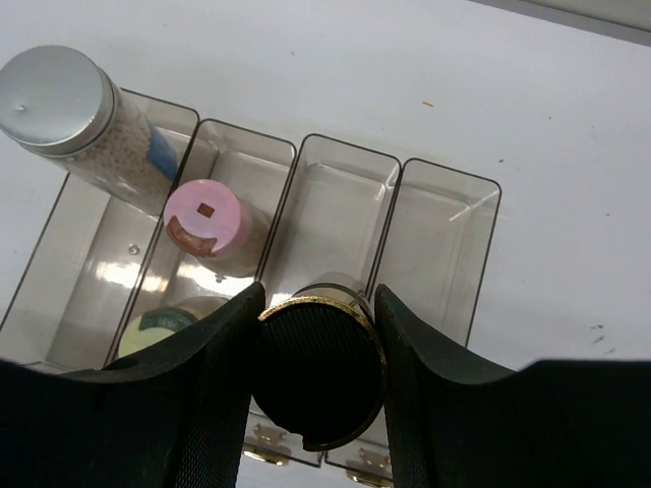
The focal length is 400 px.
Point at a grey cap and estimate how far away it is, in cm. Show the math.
Location: (57, 99)
Endpoints: (57, 46), (57, 156)
Size in the image = 156 - 46 = 110 px
Real size ~ 5.8 cm
Depth = focal length * real size / size in the image = 400 * 5.8 / 110 = 21.1 cm
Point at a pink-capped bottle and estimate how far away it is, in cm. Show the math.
Location: (218, 228)
Endpoints: (196, 256), (238, 198)
Size in the image = sqrt((238 - 196)**2 + (256 - 198)**2) = 72 px
Real size ~ 4.2 cm
Depth = focal length * real size / size in the image = 400 * 4.2 / 72 = 23.3 cm
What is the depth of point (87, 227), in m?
0.344
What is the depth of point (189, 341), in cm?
9.0
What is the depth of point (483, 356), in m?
0.342
